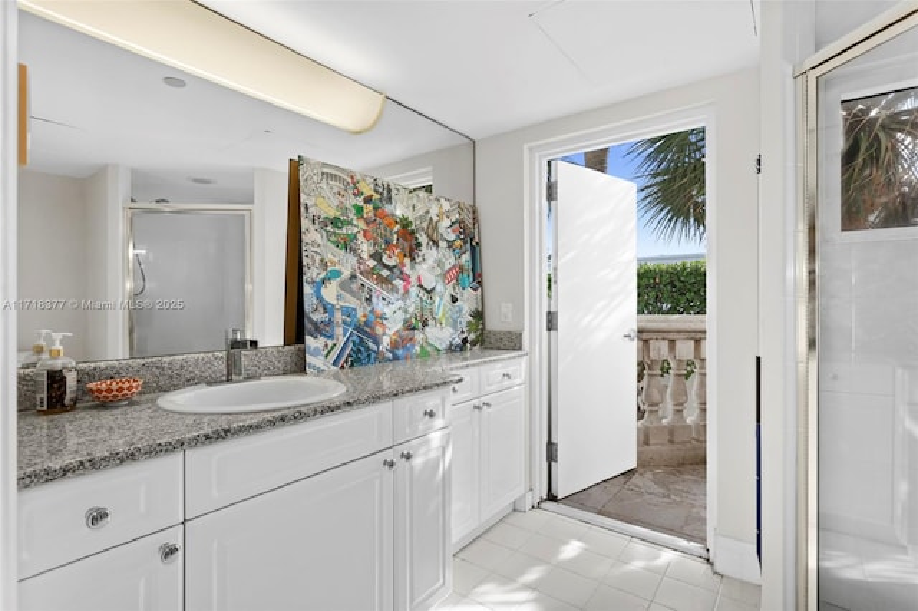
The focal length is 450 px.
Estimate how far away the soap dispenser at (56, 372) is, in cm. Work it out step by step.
Endpoints: (55, 332), (57, 412)
Actual span ≈ 21.7 cm
Span in pixels = √((57 − 55)² + (412 − 332)²) = 80 px
Distance = focal length × actual span ÷ span in pixels = 450 × 21.7 ÷ 80 = 122.1 cm
